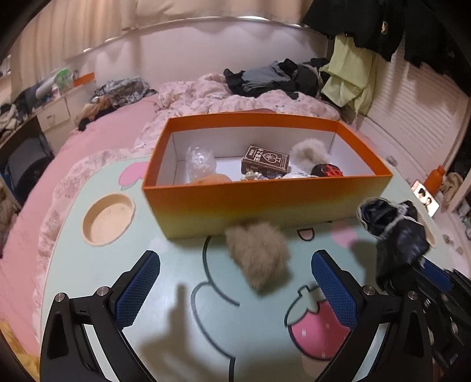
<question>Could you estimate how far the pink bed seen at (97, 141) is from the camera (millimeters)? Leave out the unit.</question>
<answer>635</answer>
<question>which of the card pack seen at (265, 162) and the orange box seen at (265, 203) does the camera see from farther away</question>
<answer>card pack</answer>
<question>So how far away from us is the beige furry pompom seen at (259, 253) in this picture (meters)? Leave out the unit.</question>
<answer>0.110</answer>
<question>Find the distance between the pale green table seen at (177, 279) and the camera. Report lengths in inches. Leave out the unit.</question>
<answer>5.2</answer>
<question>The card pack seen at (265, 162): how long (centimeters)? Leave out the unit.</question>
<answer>5.5</answer>
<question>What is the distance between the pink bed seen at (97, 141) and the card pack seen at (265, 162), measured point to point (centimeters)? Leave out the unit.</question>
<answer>83.6</answer>
